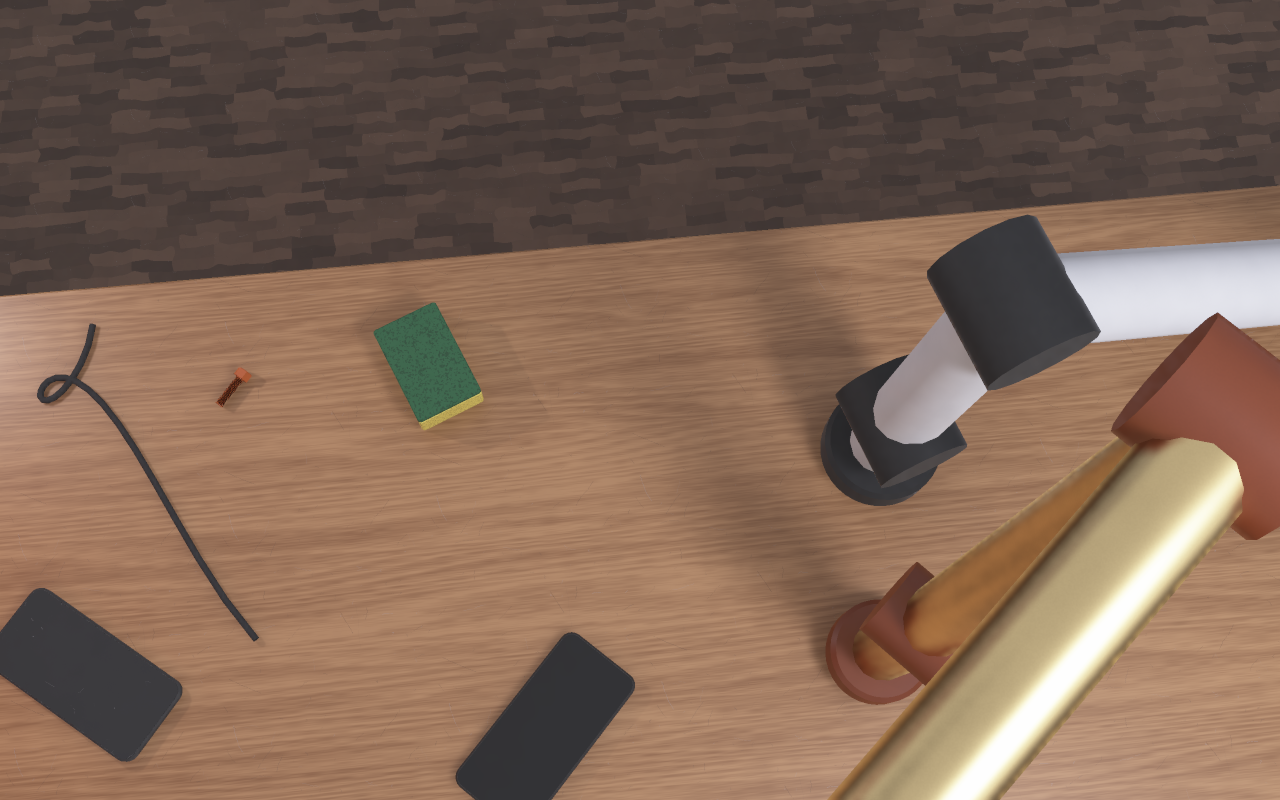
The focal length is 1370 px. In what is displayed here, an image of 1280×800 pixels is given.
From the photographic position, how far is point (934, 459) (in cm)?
108.1

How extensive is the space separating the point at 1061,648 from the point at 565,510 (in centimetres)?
69.8

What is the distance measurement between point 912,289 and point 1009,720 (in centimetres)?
77.0

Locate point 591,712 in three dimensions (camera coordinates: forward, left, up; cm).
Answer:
(112.9, 4.0, -25.8)

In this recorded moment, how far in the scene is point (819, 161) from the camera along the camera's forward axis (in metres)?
2.211

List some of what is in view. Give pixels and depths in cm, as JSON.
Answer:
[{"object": "phone", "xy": [547, 725], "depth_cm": 112.6}, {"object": "bolt", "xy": [234, 385], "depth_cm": 119.8}]

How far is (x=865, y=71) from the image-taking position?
2.257m

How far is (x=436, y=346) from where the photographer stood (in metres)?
1.185

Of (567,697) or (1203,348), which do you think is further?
(567,697)

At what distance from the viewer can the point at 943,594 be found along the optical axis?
855 millimetres

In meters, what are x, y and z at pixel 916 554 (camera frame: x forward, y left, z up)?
(1.180, -0.238, -0.133)

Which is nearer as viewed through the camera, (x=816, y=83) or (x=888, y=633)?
(x=888, y=633)

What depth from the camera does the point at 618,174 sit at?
219.6 centimetres

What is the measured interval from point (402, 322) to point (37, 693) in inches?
16.82

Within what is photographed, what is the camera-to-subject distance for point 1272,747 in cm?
114.3

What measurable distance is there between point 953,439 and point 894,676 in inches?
7.57

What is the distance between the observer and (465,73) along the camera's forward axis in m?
2.239

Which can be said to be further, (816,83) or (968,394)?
(816,83)
